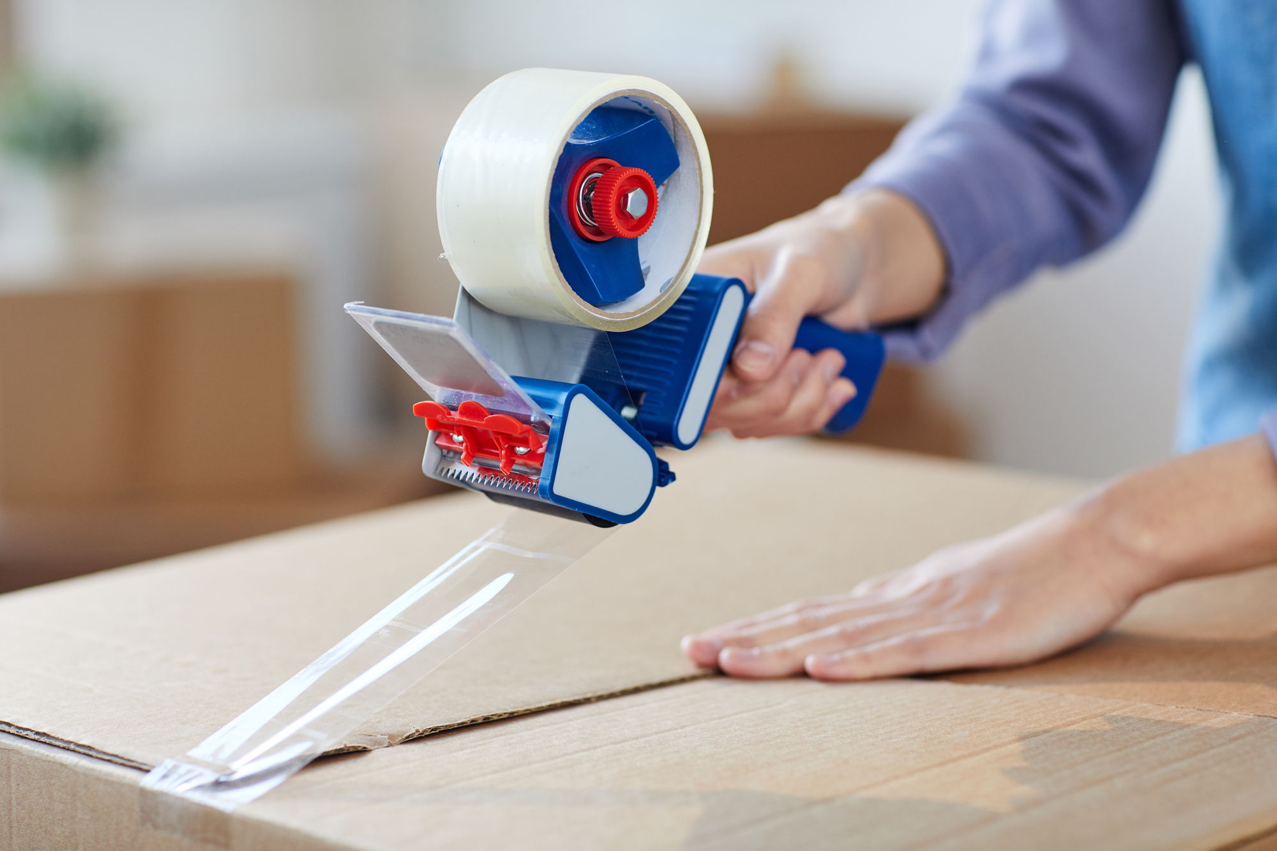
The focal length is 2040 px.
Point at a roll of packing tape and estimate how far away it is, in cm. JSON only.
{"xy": [545, 203], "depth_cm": 78.6}
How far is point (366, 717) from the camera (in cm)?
81.5
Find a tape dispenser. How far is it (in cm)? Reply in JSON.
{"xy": [580, 298], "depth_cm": 81.9}
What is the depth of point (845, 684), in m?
0.933
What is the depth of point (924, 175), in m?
1.119
